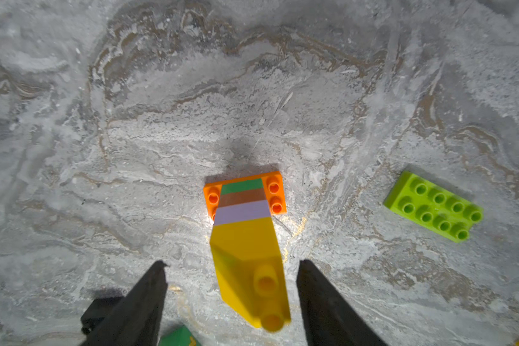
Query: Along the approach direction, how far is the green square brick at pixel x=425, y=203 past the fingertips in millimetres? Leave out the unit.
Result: 71
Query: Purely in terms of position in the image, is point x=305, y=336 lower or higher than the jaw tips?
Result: lower
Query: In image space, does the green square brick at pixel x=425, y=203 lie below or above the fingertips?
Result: above
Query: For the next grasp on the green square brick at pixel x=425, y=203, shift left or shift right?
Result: right
